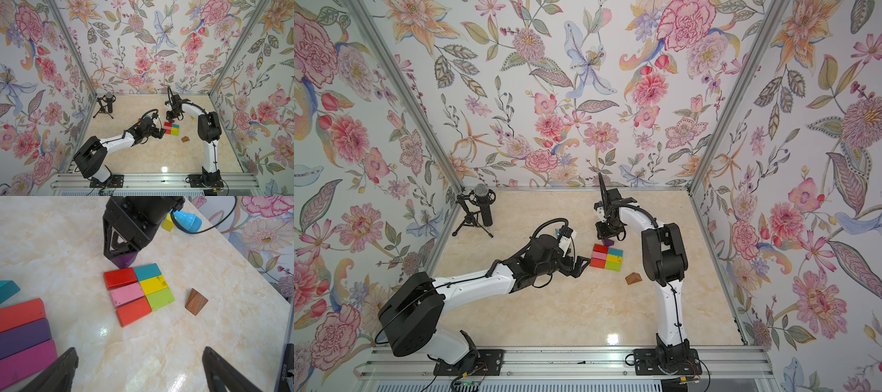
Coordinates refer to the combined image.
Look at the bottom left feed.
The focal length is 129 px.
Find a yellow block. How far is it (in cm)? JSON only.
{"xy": [167, 223], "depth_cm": 36.9}
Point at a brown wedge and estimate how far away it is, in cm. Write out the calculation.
Pixel: (196, 301)
Opposite edges: (187, 310), (200, 294)
Size in pixels = √((200 − 187)² + (310 − 294)²) = 21 px
True size ≈ 4.3 cm
Depth = focal length × true size / size in pixels = 129 × 4.3 / 21 = 26.4 cm
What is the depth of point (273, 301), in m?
0.403
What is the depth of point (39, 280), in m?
0.212
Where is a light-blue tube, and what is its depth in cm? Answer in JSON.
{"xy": [187, 220], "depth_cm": 37.9}
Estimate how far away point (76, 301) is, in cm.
21.7
